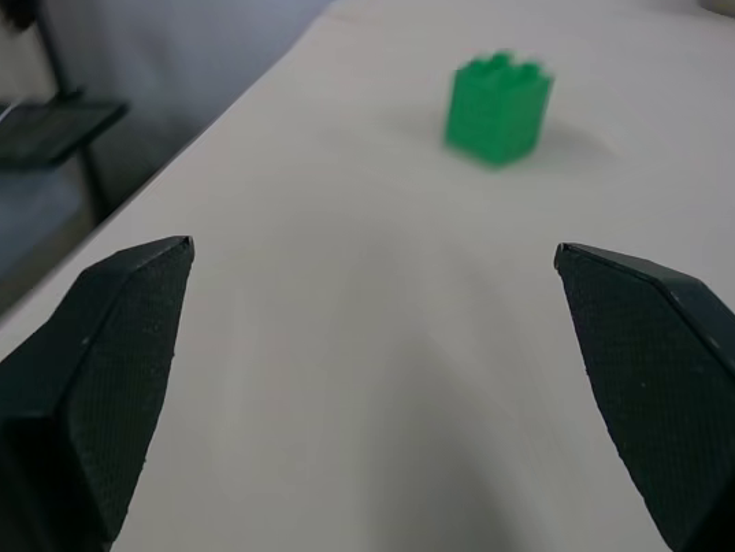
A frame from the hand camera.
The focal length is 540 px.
The green brick is roughly 4.7 centimeters across.
Seen from the camera, the green brick lies at a depth of 25.2 centimeters.
